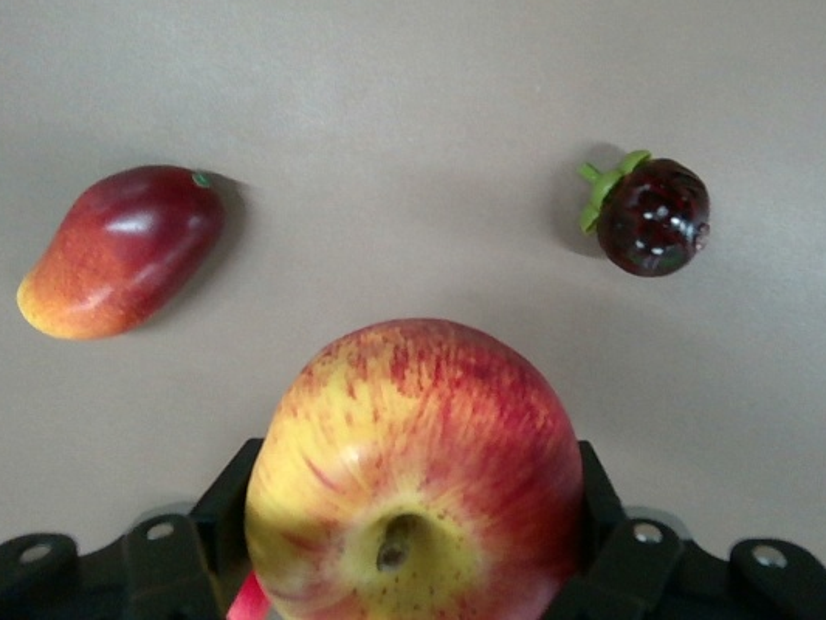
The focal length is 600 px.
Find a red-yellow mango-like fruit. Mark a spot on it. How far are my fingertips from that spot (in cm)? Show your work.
Where the fingertips would meet: at (418, 481), depth ~ 16.4 cm
Red-yellow mango-like fruit: at (118, 253), depth ~ 29.3 cm
Forward = object depth - fingertip depth = 29.3 - 16.4 = 12.9 cm
Right of the fingertips ~ -15.5 cm
Down from the fingertips ~ -6.3 cm
Total distance = sqrt(forward**2 + right**2 + down**2) = sqrt(12.9**2 + (-15.5)**2 + (-6.3)**2) = 21.1 cm
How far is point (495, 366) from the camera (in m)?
0.12
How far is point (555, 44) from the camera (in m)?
0.33
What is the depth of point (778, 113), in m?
0.34
